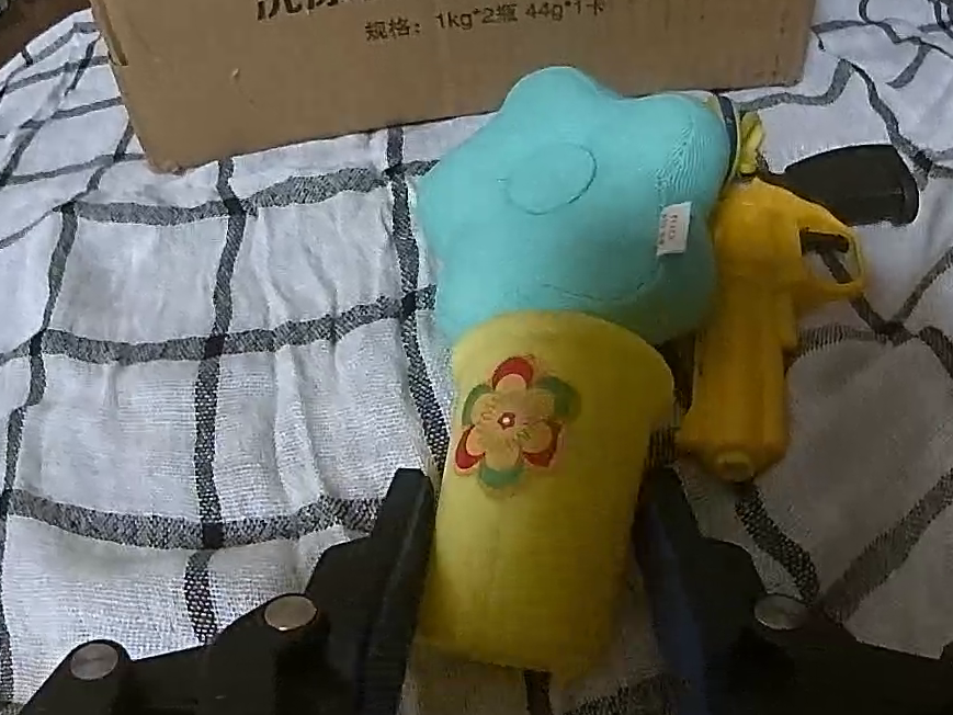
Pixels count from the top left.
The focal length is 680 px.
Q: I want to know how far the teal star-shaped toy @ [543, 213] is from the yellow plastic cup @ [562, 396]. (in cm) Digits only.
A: 4.6
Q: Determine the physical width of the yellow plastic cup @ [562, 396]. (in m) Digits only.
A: 0.031
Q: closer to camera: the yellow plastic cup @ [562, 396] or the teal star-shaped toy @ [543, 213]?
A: yellow plastic cup
